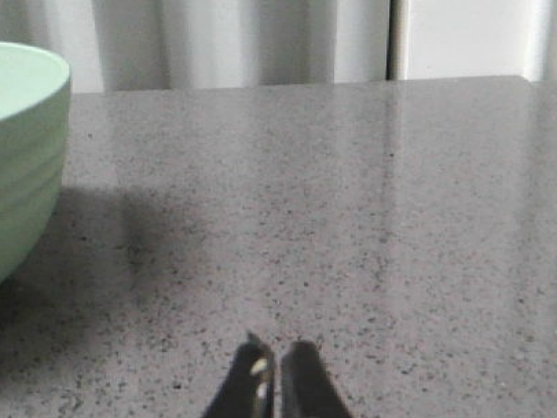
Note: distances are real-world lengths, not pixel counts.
The point at (447, 399) lies at a distance from the point at (267, 399) of about 0.16m.
Of the point at (378, 59) and the point at (267, 399), the more remote from the camera is the point at (378, 59).
The depth of the point at (449, 79) is 0.63m.
Of the point at (447, 399) and the point at (377, 266), nearest the camera position is the point at (447, 399).
From the camera's viewpoint, the farther of the point at (202, 194) and the point at (319, 318) is the point at (202, 194).
